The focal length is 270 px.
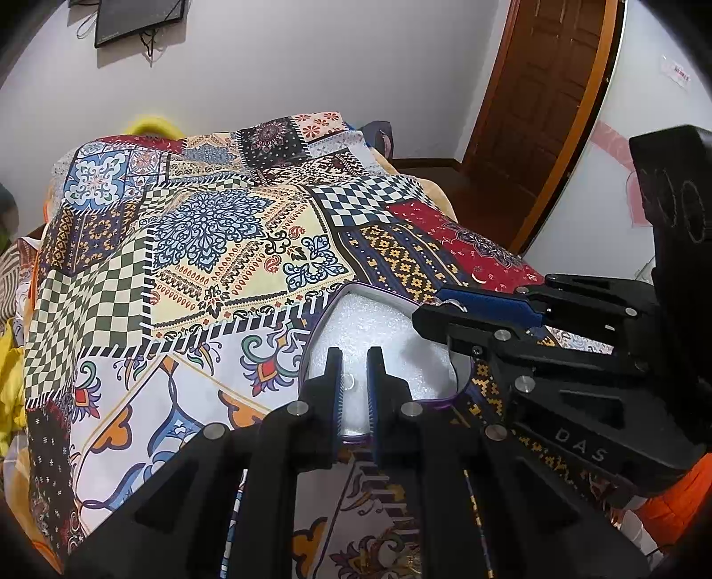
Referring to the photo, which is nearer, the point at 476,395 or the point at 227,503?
the point at 227,503

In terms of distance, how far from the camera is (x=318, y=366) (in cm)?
14.9

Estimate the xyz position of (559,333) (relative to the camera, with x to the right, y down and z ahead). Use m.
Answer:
(0.191, 0.044, 0.205)

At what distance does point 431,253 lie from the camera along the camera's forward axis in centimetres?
25.1

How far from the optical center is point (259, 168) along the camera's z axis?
0.514 metres

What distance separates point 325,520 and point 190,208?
292mm

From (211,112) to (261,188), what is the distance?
3.530 ft

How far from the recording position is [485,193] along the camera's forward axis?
1793 mm

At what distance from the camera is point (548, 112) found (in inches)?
43.43

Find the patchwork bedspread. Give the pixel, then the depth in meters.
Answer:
[222,249], 0.212 meters

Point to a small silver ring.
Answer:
(349, 381)

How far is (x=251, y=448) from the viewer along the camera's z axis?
64mm

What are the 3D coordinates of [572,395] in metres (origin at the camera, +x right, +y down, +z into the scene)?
(0.068, 0.034, 0.061)

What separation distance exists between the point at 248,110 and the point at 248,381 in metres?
1.308

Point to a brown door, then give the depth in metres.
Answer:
(542, 89), 1.062 metres

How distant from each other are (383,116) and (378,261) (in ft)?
5.058

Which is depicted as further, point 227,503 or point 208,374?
point 208,374

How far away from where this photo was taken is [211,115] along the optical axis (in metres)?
0.933

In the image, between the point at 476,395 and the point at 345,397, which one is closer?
the point at 345,397

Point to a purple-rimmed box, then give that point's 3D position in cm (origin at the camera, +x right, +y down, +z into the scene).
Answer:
[356,286], at (0.0, 0.0, 18.5)

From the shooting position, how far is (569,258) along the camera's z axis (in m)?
0.873
